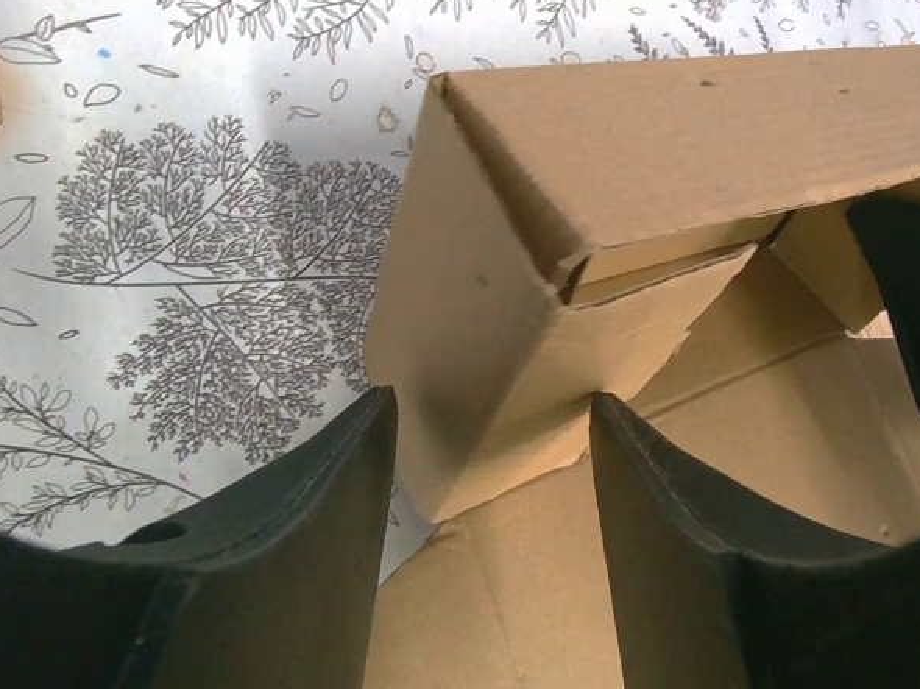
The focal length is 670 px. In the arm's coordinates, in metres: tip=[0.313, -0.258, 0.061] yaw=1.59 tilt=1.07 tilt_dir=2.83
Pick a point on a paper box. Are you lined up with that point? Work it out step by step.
Paper box: pixel (612, 178)
Spot straight below the gripper: (497, 406)
Gap right in the picture ≈ -0.005 m, ignoring height (the point only appears right of the landing spot because of the viewpoint)
Gap up in the picture ≈ 0.038 m
Picture right, in the arm's axes = (cos(yaw), sin(yaw)) = (cos(1.59), sin(1.59)) = (-0.019, 1.000)
Picture up, in the arm's axes = (-sin(yaw), cos(yaw)) = (-1.000, -0.019)
Move = gap right × picture right + gap up × picture up = -0.005 × (-0.019, 1.000) + 0.038 × (-1.000, -0.019) = (-0.038, -0.006) m
New position = tip + move = (0.313, -0.258) + (-0.038, -0.006) = (0.275, -0.264) m
Length of the move = √((-0.038)² + (-0.006)²) = 0.038 m
Lined up (within 0.02 m)? 0.038 ≥ 0.02, so no
